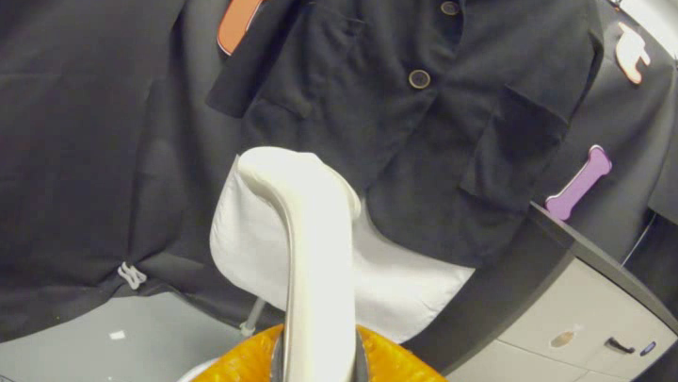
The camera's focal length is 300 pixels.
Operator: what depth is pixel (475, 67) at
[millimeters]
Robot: The camera is 298 mm from pixel (475, 67).
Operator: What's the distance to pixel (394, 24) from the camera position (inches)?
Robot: About 12 in from the camera.
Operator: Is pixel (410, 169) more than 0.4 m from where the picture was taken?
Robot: no
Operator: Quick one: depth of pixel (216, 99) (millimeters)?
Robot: Approximately 372 mm.
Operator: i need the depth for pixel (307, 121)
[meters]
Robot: It's 0.33 m away.
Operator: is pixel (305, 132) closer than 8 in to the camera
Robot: no
